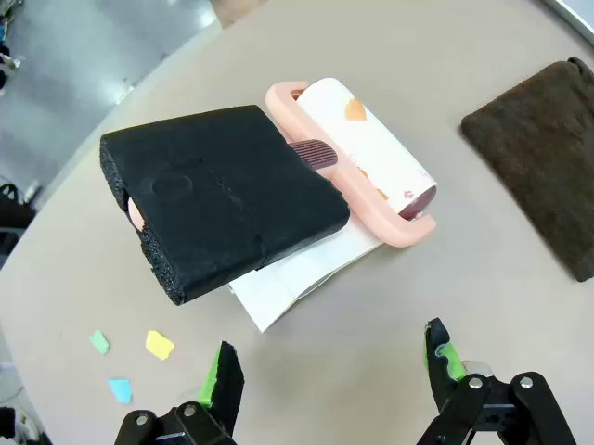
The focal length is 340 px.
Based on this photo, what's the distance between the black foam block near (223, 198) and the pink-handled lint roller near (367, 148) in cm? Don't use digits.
ten centimetres
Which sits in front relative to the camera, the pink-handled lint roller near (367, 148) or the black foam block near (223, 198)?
the black foam block
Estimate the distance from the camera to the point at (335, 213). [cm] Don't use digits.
fourteen centimetres
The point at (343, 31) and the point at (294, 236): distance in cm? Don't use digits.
twenty-three centimetres
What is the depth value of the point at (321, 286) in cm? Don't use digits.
twenty-four centimetres
